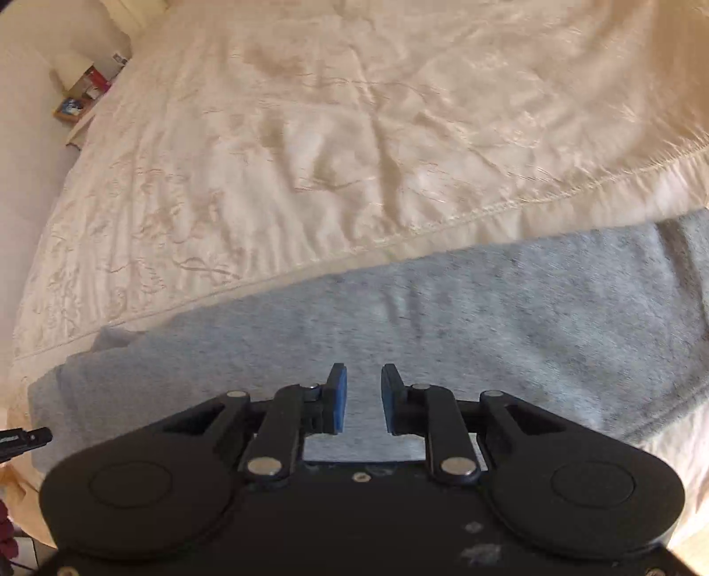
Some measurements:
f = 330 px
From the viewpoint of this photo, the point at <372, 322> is 23.2 centimeters away.
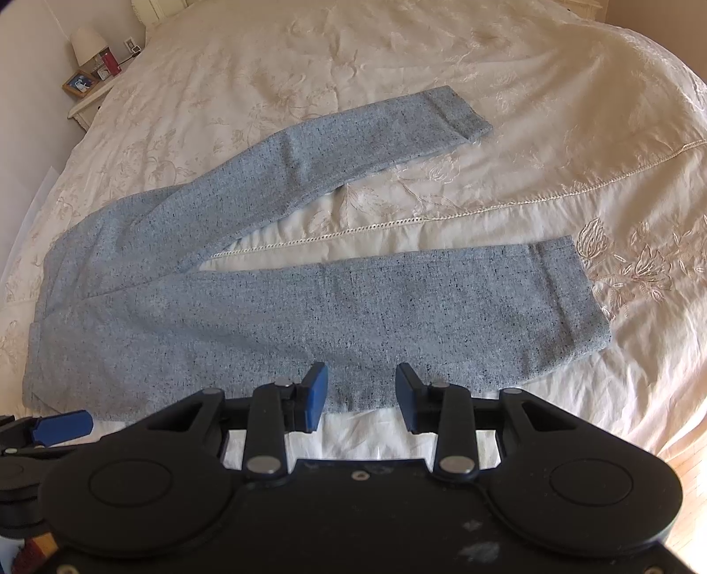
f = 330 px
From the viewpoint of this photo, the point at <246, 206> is 41.6 centimeters away.
